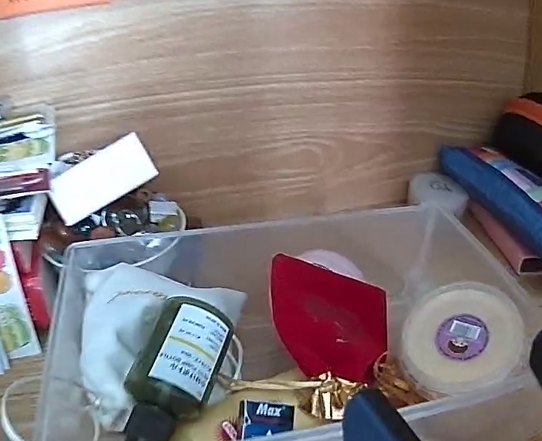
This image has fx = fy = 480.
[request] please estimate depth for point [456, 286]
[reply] 9.6 in
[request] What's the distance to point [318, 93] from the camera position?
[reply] 16.2 in
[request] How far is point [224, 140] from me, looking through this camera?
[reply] 15.6 in
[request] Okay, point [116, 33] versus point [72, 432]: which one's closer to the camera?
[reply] point [72, 432]
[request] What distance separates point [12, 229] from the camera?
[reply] 10.0 in
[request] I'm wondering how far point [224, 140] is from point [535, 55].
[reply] 14.6 in
